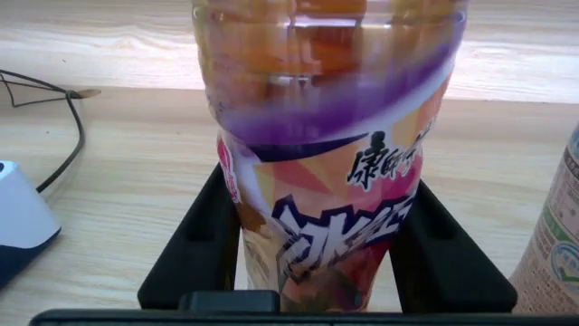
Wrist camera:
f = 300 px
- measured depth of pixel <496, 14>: 370 millimetres.
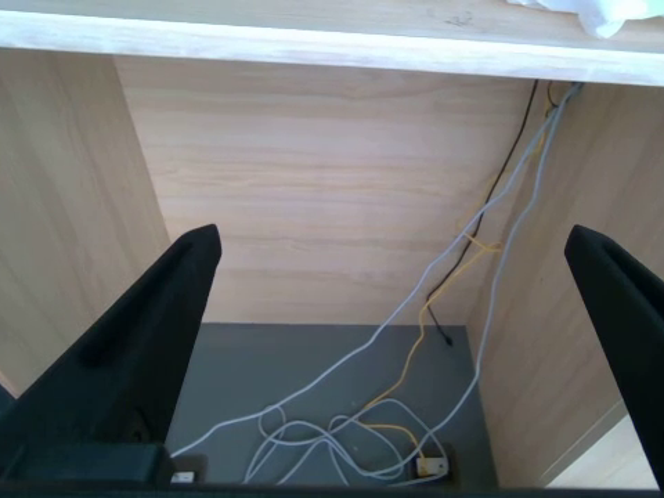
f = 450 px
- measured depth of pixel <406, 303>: 1193 millimetres.
